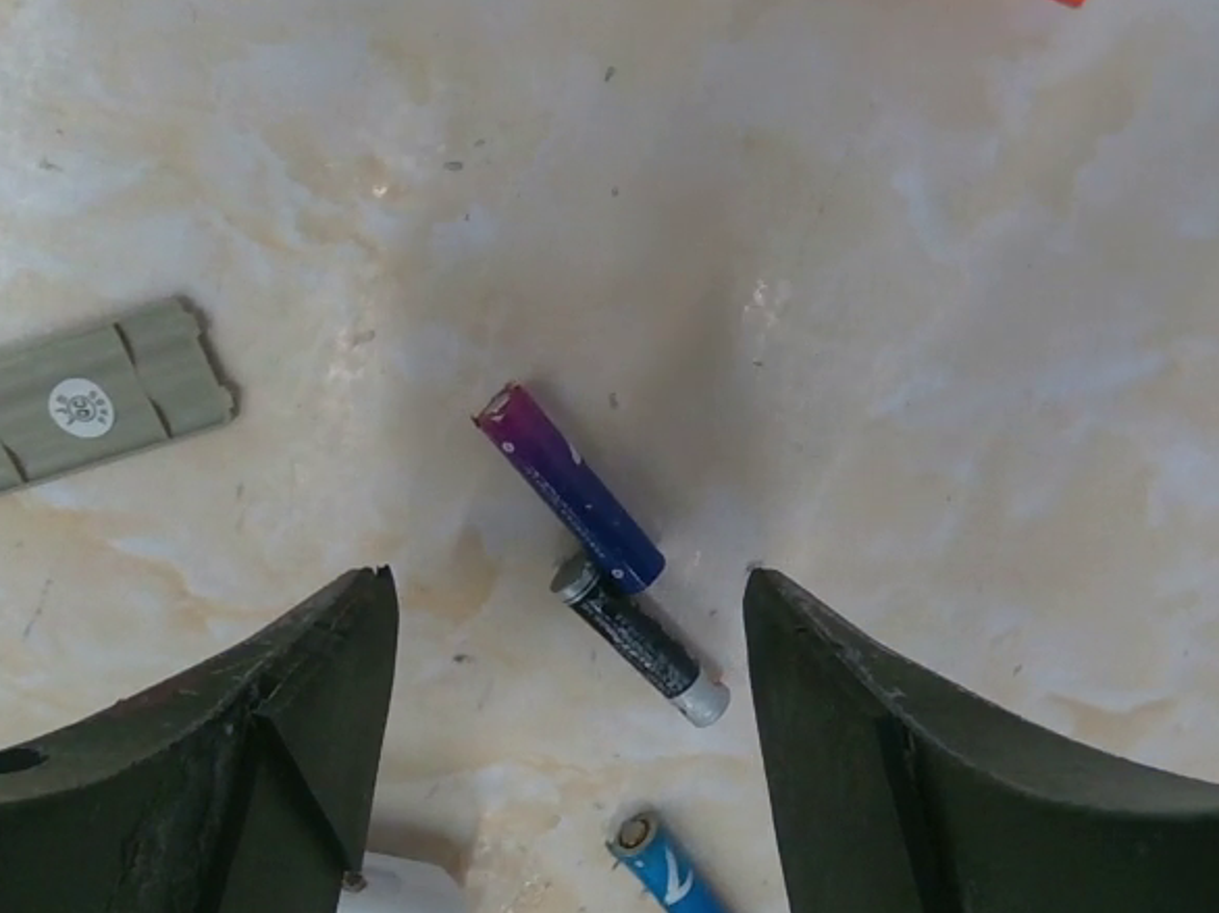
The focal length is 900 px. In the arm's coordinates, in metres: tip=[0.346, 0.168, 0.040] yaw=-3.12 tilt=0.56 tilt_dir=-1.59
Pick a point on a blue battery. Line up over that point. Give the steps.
Blue battery: pixel (516, 423)
Where the gripper would land: (561, 532)
Error right in the image ≈ -0.009 m
Error up in the image ≈ 0.023 m
Image right, in the arm's axes = (cos(yaw), sin(yaw)) = (cos(-3.12), sin(-3.12)) = (-1.000, -0.022)
Image up, in the arm's axes = (-sin(yaw), cos(yaw)) = (0.022, -1.000)
Move = error right × image right + error up × image up = -0.009 × (-1.000, -0.022) + 0.023 × (0.022, -1.000) = (0.010, -0.023) m
Target = tip + move = (0.346, 0.168) + (0.010, -0.023) = (0.356, 0.145) m
Length of the move = √(0.010² + (-0.023)²) = 0.025 m
Lined up already (within 0.02 m)? 0.025 ≥ 0.02, so no
